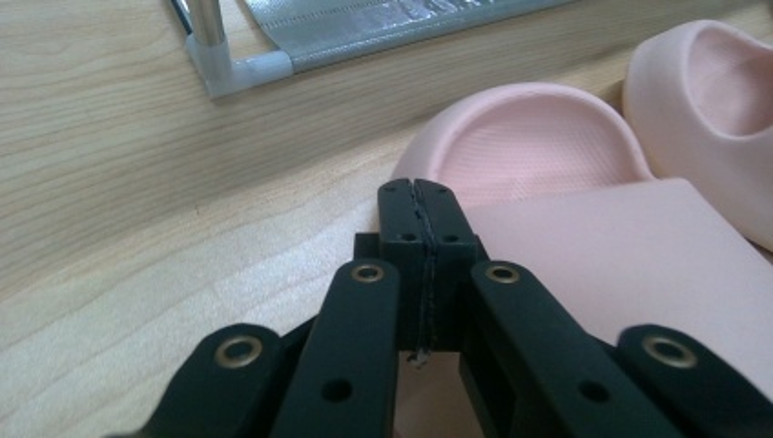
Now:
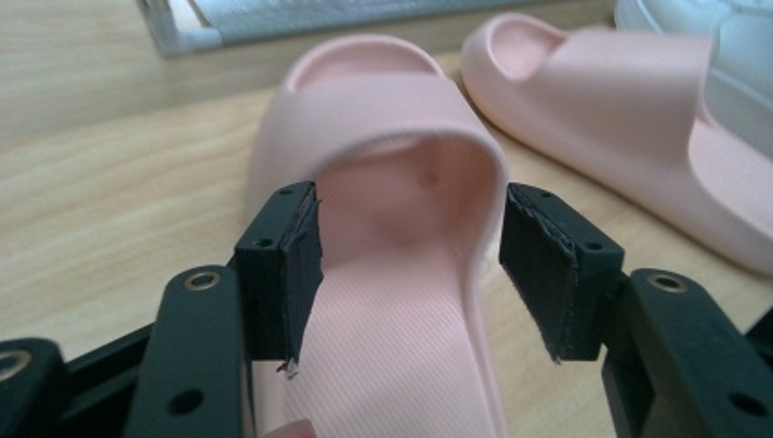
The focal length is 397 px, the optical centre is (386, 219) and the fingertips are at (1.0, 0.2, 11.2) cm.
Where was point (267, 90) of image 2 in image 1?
[362, 148]
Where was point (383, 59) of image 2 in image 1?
[550, 117]
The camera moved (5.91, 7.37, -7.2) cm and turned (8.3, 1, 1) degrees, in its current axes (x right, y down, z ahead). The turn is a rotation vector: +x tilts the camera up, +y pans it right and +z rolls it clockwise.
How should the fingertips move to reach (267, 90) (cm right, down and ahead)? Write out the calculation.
Match in image 1: (362, 148)
Lens distortion: small
Without the rotation = (362, 148) rotated by (-8.3, -1, -1) degrees = (355, 207)
Shift in y = 207 - 90 = 117 px
Pixels from centre = 207 - 219 = -12 px
Depth = (focal length * move down - pixels from centre * move ahead) / shift = (397 * 7.37 - (-12) * (-7.2)) / 117 = (2925.89 - 86.4) / 117 = 2839.49 / 117 = 24.3 cm
Right of the camera = (x - centre x) * depth / focal length = (267 - 386) * 24.3 / 397 = -7.3 cm
Down from the camera = (y - centre y) * depth / focal length = (90 - 219) * 24.3 / 397 = -7.9 cm
Offset = (right, down, depth) - fingertips = (-7.3, -7.9, 24.3) - (1.0, 0.2, 11.2) = (-8.3, -8.1, 13.1) cm
Between the fingers? no
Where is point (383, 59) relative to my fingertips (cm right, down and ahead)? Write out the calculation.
Match in image 1: (550, 117)
Lens distortion: small
Without the rotation = (550, 117) rotated by (-8.3, -1, -1) degrees = (537, 174)
Shift in x = 537 - 383 = 154 px
Pixels from centre = 537 - 386 = 151 px
Depth = (focal length * move right - pixels from centre * move ahead) / shift = (397 * 5.91 - 151 * (-7.2)) / 154 = (2346.27 - (-1087.2)) / 154 = 3433.47 / 154 = 22.3 cm
Right of the camera = (x - centre x) * depth / focal length = (383 - 386) * 22.3 / 397 = -0.2 cm
Down from the camera = (y - centre y) * depth / focal length = (59 - 219) * 22.3 / 397 = -9.0 cm
Offset = (right, down, depth) - fingertips = (-0.2, -9.0, 22.3) - (1.0, 0.2, 11.2) = (-1.2, -9.2, 11.1) cm
Between the fingers? no
